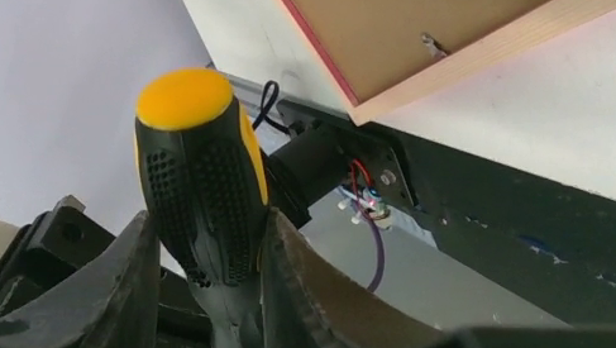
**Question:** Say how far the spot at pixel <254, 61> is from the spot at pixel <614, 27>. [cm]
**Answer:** 40.0 cm

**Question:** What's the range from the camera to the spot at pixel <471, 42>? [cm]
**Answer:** 29.3 cm

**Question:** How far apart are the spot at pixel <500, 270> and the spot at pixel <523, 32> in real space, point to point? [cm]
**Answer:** 23.0 cm

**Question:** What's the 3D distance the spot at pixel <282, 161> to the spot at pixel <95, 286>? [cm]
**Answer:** 42.2 cm

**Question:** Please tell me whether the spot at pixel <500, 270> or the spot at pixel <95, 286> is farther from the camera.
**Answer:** the spot at pixel <500, 270>

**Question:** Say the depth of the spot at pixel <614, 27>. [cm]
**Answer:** 24.0 cm

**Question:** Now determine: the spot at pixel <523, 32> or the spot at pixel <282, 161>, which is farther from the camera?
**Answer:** the spot at pixel <282, 161>

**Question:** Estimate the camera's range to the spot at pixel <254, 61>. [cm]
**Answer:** 59.0 cm

